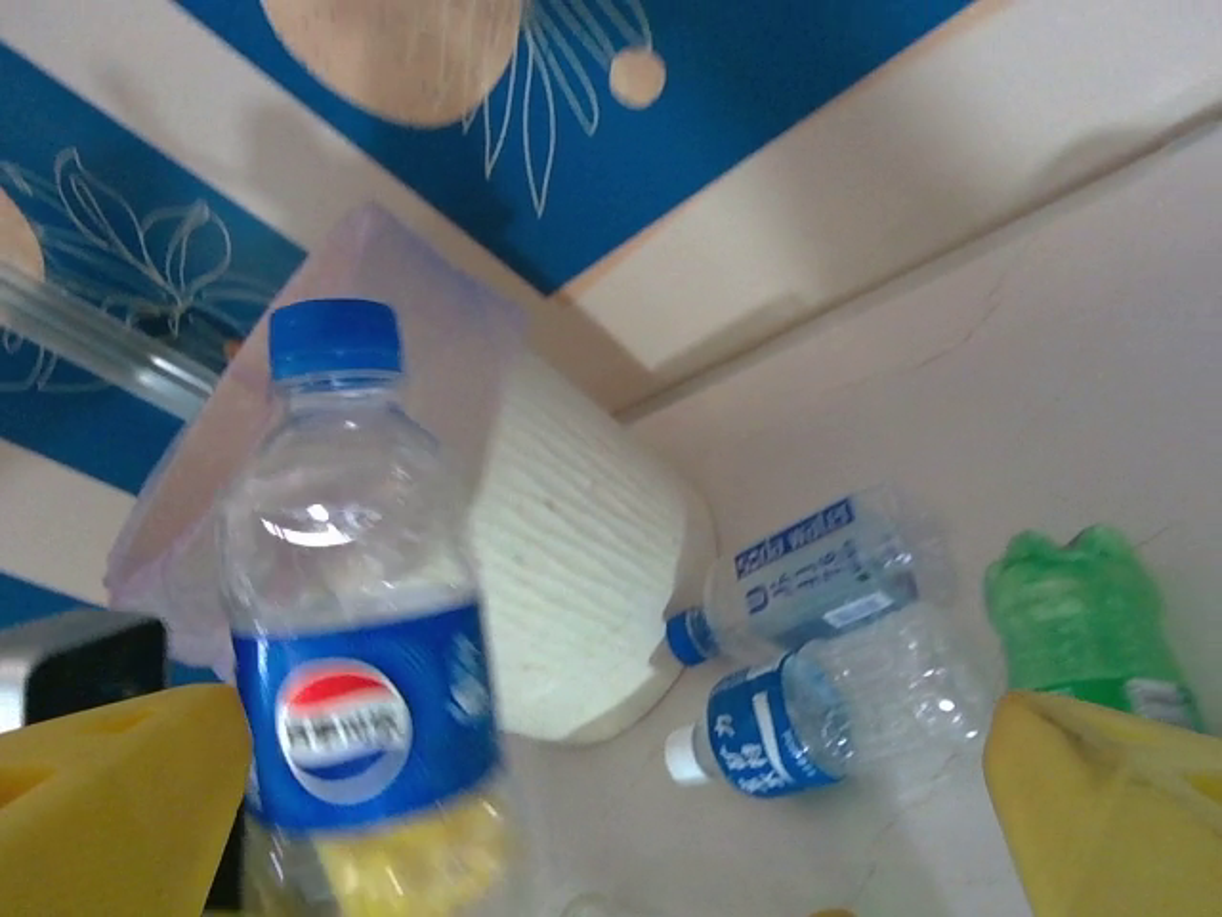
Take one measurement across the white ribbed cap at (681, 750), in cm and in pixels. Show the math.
True span: about 2.8 cm
Endpoints: (676, 731), (692, 784)
Span in the image = sqrt((692 - 676)^2 + (784 - 731)^2) = 55 px
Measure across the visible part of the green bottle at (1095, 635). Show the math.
True span: about 5.8 cm
Endpoints: (1009, 664), (1159, 614)
Span in the image = sqrt((1159 - 1009)^2 + (664 - 614)^2) = 158 px
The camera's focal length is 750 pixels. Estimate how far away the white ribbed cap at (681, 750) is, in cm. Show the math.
Depth = focal length * true span / span in the image = 750 * 2.8 / 55 = 38.2 cm
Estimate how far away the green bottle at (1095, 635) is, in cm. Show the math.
Depth = focal length * true span / span in the image = 750 * 5.8 / 158 = 27.5 cm
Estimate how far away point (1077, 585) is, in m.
0.294
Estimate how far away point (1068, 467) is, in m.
0.369
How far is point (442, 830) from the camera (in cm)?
15.8
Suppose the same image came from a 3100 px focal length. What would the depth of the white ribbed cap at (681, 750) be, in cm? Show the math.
Depth = focal length * true span / span in the image = 3100 * 2.8 / 55 = 157.8 cm
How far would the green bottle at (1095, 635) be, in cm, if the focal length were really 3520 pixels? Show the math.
Depth = focal length * true span / span in the image = 3520 * 5.8 / 158 = 129.2 cm
